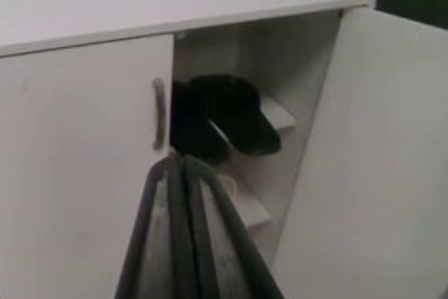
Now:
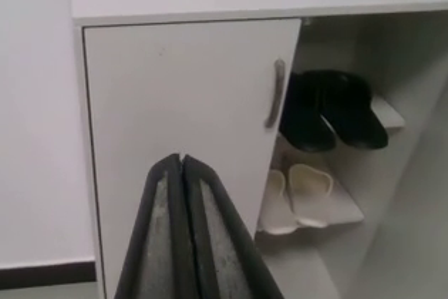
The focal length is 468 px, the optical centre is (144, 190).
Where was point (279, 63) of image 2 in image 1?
[157, 82]
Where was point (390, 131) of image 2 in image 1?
[281, 132]
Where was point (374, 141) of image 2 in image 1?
[266, 147]
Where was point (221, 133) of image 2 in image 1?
[107, 161]
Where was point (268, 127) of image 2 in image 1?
[157, 148]
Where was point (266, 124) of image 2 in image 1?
[155, 146]
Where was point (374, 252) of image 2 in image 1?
[285, 251]
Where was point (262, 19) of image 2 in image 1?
[129, 38]
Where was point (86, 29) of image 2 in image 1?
out of view
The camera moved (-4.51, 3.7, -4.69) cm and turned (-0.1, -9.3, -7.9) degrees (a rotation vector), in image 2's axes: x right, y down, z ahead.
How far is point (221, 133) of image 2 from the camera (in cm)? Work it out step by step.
Match in image 1: (107, 161)
Lens distortion: small
Without the rotation = (107, 161) rotated by (0.1, 9.3, 7.9) degrees = (187, 161)
Shift in x = 187 - 221 = -34 px
Pixels from centre = 187 - 144 = 43 px
Depth = (focal length * move right - pixels from centre * move ahead) / shift = (468 * (-4.51) - 43 * (-4.69)) / (-34) = (-2110.68 - (-201.67)) / (-34) = -1909.01 / (-34) = 56.1 cm
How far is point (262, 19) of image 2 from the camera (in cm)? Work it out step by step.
Match in image 1: (129, 38)
Lens distortion: small
Without the rotation = (129, 38) rotated by (0.1, 9.3, 7.9) degrees = (227, 40)
Shift in x = 227 - 262 = -35 px
Pixels from centre = 227 - 144 = 83 px
Depth = (focal length * move right - pixels from centre * move ahead) / shift = (468 * (-4.51) - 83 * (-4.69)) / (-35) = (-2110.68 - (-389.27)) / (-35) = -1721.41 / (-35) = 49.2 cm
